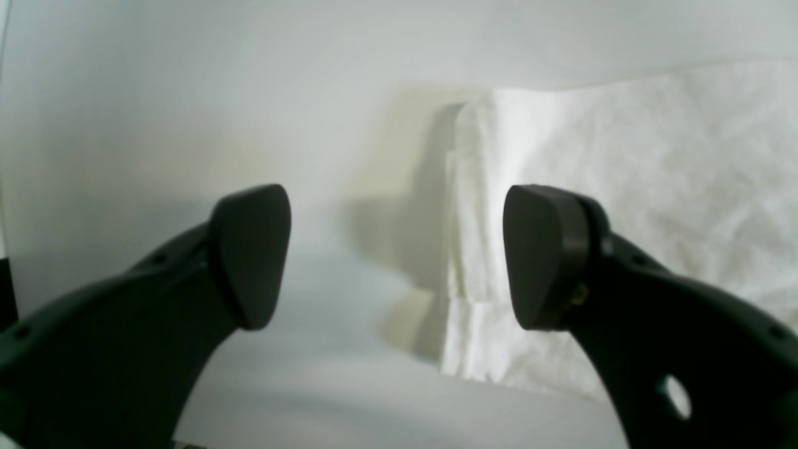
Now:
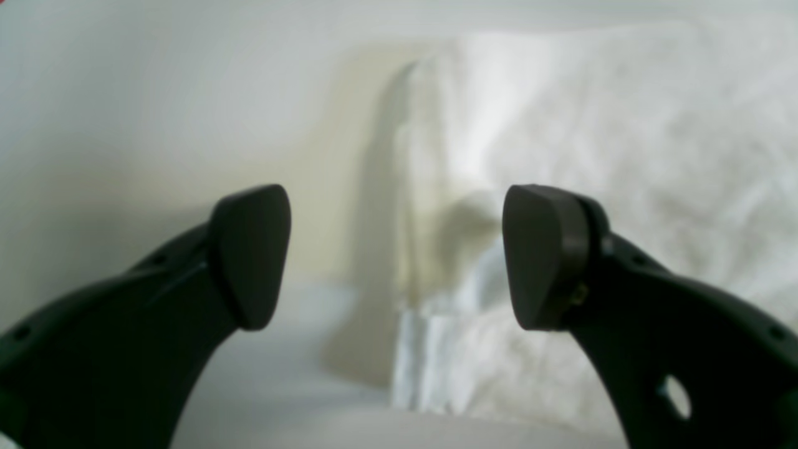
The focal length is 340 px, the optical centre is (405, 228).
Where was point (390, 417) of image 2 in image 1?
[437, 383]
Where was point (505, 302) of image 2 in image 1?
hidden
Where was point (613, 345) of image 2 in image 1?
on the gripper
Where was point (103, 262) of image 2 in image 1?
hidden
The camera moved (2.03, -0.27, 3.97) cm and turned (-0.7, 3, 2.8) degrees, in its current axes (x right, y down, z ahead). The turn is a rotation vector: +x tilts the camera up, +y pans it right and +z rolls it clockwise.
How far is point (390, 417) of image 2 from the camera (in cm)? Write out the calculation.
Match in image 1: (437, 383)
Lens distortion: small
Without the rotation = (437, 383) rotated by (0.7, -3, -2.8) degrees = (426, 376)
Shift in y = 376 − 417 = -41 px
Pixels from centre = 376 − 228 = 148 px
Depth = (focal length × move down − pixels from centre × move ahead) / shift = (340 × (-0.27) − 148 × 3.97) / (-41) = (-91.8 − 587.56) / (-41) = -679.36 / (-41) = 16.6 cm
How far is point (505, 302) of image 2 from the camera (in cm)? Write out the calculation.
Match in image 1: hidden, so can't triangulate
Depth by eye ≈ 14.7 cm
